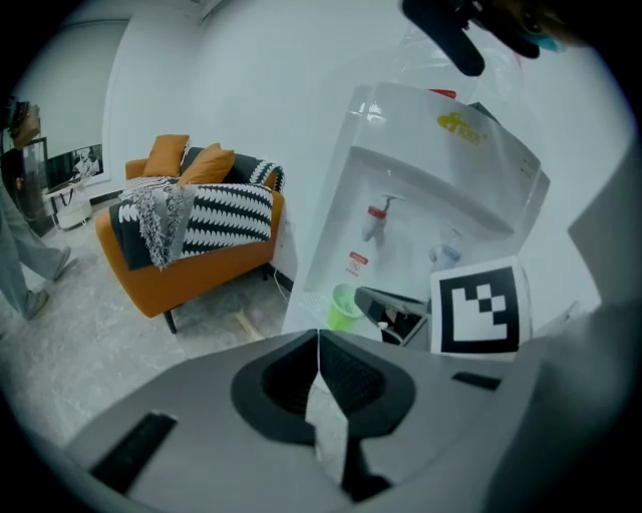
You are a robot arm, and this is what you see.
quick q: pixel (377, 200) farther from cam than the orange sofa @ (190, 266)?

no

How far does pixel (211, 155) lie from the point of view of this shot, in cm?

46 centimetres

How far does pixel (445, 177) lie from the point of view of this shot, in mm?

136 millimetres

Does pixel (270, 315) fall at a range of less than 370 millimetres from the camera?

no

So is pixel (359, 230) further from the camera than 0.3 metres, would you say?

no

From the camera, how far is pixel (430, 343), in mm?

85 millimetres

